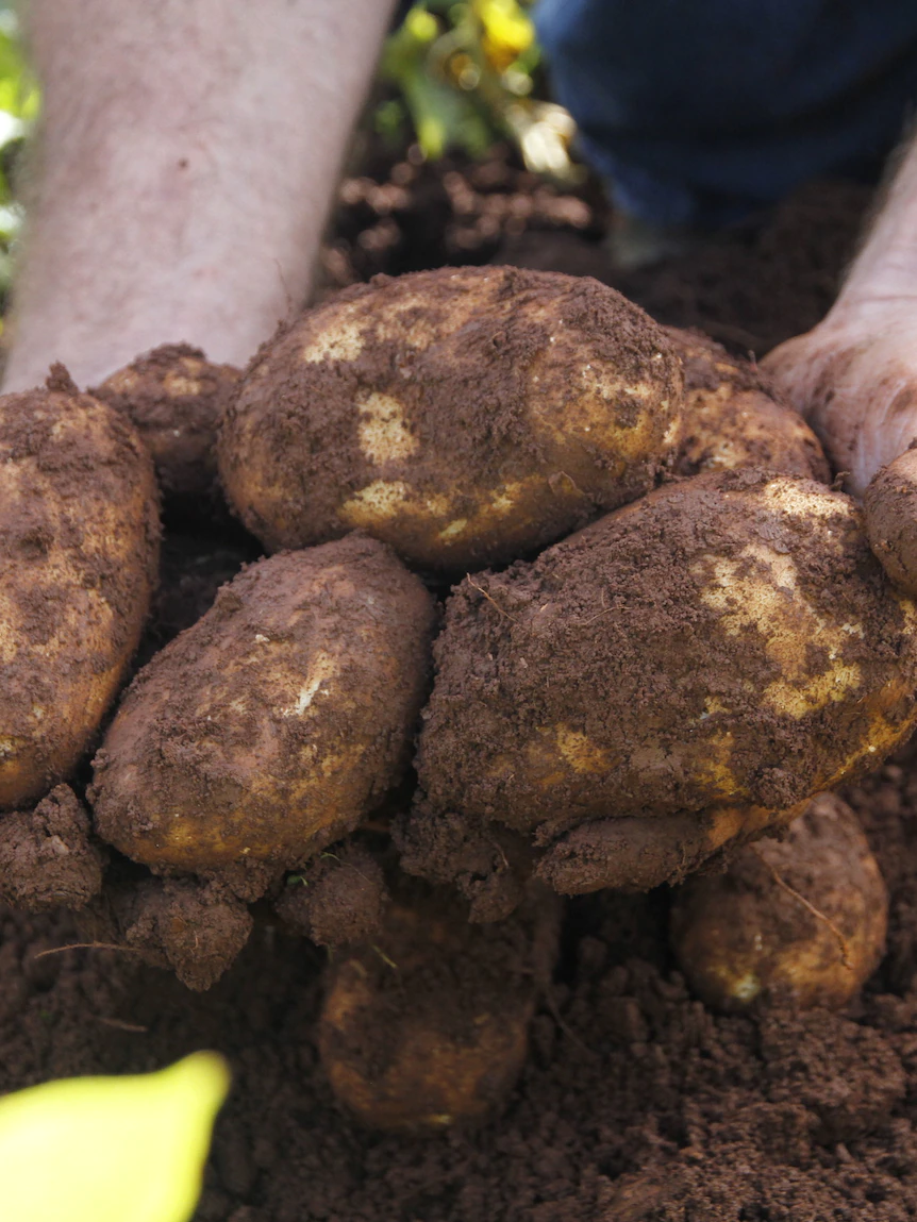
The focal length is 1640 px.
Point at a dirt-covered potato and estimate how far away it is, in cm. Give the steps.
Pixel: (452, 415)
Endpoints: (221, 451), (680, 382)
Span in pixels = √((680 − 221)² + (451 − 382)²) = 464 px
True span ≈ 11.5 cm
Distance = focal length × true span ÷ span in pixels = 1640 × 11.5 ÷ 464 = 40.6 cm
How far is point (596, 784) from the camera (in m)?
0.38
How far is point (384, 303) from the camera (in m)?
0.42
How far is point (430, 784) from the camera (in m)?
0.39
